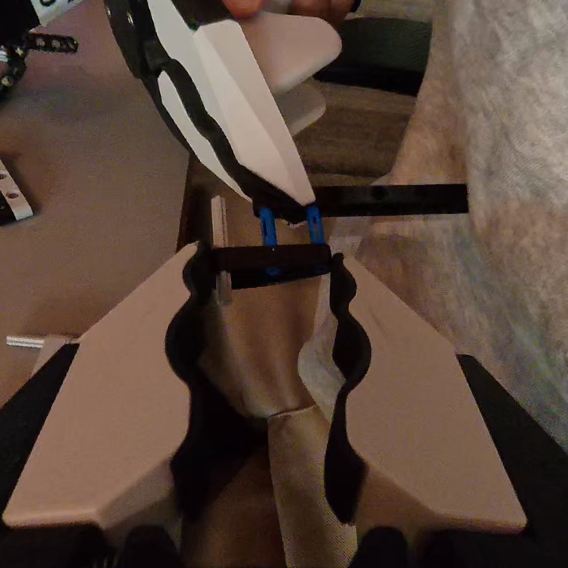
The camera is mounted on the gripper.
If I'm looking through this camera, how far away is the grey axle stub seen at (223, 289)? 14.1 cm
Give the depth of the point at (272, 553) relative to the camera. 19.7 cm
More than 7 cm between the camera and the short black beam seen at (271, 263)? yes
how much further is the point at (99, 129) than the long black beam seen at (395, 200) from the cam 11.6 cm
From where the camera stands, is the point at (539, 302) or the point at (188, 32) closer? the point at (539, 302)
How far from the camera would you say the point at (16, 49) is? 24.6 cm
